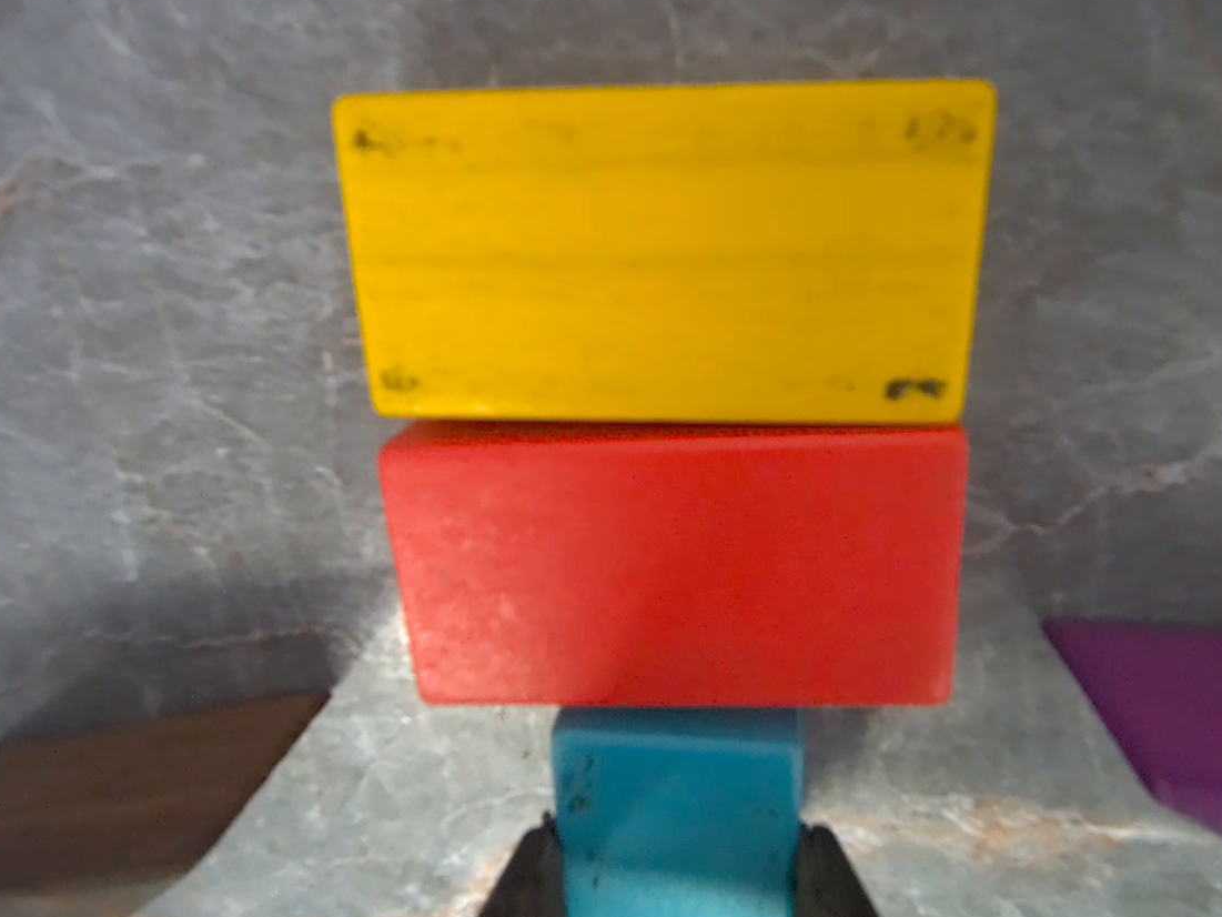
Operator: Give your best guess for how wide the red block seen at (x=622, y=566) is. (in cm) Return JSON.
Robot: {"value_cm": 2.9}
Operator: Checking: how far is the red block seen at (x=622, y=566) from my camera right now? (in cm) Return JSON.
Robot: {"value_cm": 8.0}
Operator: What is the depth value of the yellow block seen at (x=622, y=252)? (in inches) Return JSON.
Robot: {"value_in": 2.8}
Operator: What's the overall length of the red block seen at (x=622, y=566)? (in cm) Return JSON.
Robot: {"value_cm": 6.0}
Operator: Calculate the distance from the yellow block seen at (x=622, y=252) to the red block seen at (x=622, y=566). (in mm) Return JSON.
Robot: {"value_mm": 30}
